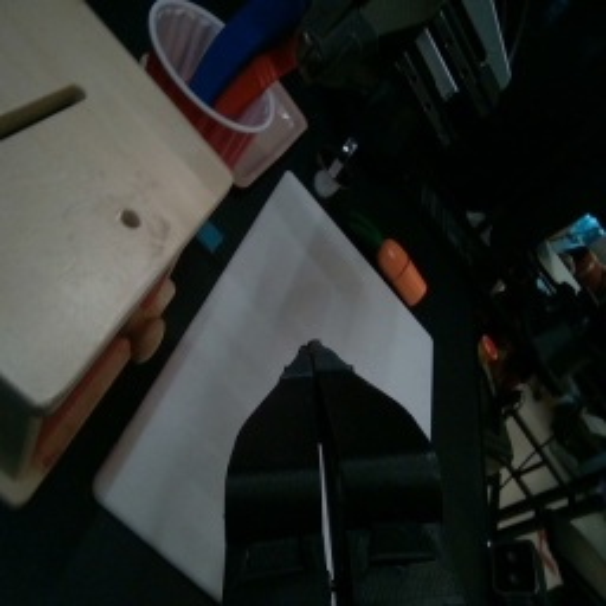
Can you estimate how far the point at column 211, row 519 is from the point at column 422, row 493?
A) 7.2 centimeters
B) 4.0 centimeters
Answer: B
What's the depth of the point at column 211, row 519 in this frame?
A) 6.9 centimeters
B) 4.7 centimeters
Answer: A
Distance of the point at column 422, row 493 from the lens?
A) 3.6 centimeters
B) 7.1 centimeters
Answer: B
